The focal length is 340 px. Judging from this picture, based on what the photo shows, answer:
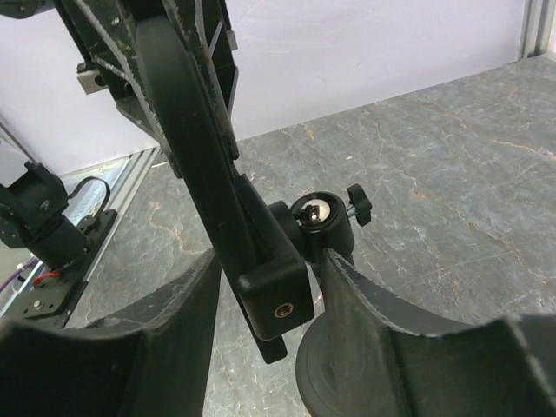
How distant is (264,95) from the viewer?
0.655m

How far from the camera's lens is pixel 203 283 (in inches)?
4.18

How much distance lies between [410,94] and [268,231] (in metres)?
0.533

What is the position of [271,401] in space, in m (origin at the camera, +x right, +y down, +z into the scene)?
(-0.004, 0.153, 0.268)

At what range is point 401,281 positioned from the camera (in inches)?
12.26

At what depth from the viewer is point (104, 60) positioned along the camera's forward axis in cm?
14.1

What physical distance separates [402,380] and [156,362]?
4.5 centimetres

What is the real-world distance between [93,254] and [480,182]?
51.9 cm

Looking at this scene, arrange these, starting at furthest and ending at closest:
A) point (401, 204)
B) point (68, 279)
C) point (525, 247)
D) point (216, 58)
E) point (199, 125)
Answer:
point (68, 279)
point (401, 204)
point (525, 247)
point (216, 58)
point (199, 125)

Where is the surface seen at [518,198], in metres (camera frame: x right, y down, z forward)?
(0.244, -0.011, 0.339)

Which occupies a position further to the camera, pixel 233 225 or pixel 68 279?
pixel 68 279

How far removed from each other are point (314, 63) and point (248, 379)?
534 mm

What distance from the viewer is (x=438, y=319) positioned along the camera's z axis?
74mm

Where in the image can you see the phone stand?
(317, 215)

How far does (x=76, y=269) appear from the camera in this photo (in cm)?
46.7

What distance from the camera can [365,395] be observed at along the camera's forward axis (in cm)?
7.8

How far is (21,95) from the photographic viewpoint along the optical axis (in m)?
0.668

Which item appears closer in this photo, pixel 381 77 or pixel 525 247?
pixel 525 247
